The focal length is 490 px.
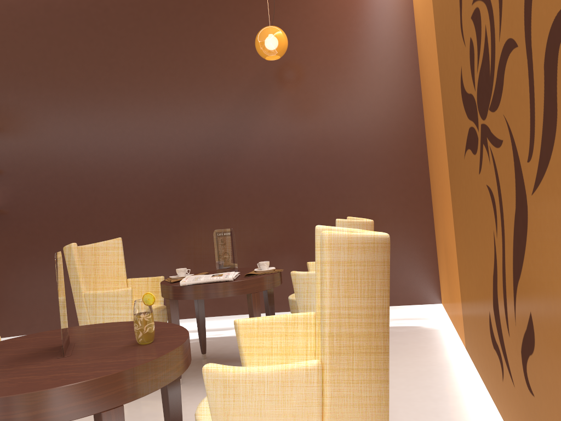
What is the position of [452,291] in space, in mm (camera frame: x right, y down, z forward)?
(1287, 609, 3639)

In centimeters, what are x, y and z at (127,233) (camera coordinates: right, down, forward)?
(-160, 24, 507)

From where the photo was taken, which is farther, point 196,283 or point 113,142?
point 113,142

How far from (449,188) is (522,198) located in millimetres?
1805

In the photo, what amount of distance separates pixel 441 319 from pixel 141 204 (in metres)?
3.17

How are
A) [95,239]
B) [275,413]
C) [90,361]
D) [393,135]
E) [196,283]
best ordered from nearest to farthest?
[275,413], [90,361], [196,283], [393,135], [95,239]

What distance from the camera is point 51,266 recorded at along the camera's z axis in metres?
5.02

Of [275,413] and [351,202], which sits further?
[351,202]

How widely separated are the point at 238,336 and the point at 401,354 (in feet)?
6.54

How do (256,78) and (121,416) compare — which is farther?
(256,78)

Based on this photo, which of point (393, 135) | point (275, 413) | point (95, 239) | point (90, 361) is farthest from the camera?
point (95, 239)

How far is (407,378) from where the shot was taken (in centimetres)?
300

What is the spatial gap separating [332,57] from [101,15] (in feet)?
8.10

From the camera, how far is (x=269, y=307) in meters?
3.75

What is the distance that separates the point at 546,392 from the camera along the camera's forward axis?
1.40m

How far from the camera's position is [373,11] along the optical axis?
4.75 metres

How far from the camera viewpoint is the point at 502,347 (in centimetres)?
197

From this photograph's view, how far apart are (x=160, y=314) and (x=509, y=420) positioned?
239 cm

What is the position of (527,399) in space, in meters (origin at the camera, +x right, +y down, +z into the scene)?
(0.83, 0.63, 1.63)

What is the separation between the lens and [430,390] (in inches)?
109

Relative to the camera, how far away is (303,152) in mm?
4898

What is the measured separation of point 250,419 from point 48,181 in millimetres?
4500

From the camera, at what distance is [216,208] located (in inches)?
198
